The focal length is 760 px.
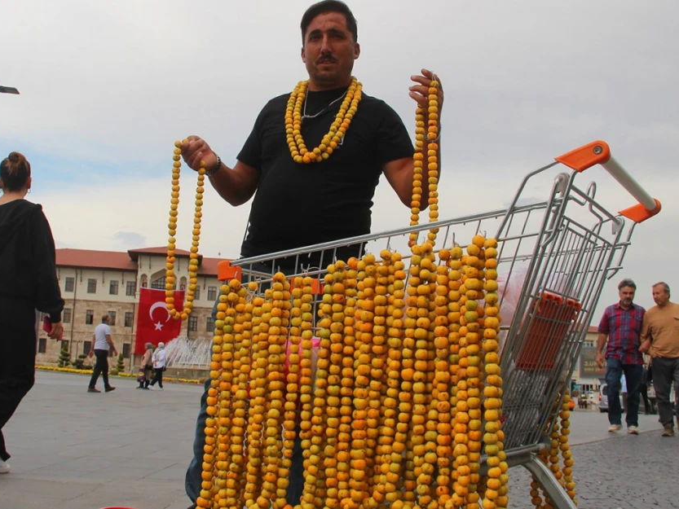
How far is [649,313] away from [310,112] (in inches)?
337

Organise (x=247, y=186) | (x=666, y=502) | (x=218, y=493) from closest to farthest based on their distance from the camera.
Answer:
(x=218, y=493) < (x=247, y=186) < (x=666, y=502)

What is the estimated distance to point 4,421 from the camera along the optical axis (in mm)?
4785

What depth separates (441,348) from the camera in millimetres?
2431

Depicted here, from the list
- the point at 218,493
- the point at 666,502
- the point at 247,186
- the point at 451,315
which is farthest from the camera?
the point at 666,502

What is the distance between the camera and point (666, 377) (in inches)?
412

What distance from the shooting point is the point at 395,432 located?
2534mm

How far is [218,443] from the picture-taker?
291cm

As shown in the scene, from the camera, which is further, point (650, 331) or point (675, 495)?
point (650, 331)

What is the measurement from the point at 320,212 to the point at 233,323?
68cm

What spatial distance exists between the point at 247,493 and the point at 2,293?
2.79 metres

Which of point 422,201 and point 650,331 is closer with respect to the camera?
point 422,201

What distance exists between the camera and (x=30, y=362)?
4.89 m

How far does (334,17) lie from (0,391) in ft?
10.2

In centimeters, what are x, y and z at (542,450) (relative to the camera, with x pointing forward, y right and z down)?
(296, 78, 76)

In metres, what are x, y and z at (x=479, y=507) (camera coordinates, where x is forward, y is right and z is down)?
(2.47, 0.45, 0.82)

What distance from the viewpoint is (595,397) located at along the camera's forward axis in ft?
238

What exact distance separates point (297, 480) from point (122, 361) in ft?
248

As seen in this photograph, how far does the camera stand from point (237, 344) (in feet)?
9.66

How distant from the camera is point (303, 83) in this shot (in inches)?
146

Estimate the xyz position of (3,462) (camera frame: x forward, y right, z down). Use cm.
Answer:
(490, -218, 135)

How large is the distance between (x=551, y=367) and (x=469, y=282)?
714 millimetres

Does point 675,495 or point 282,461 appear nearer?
point 282,461
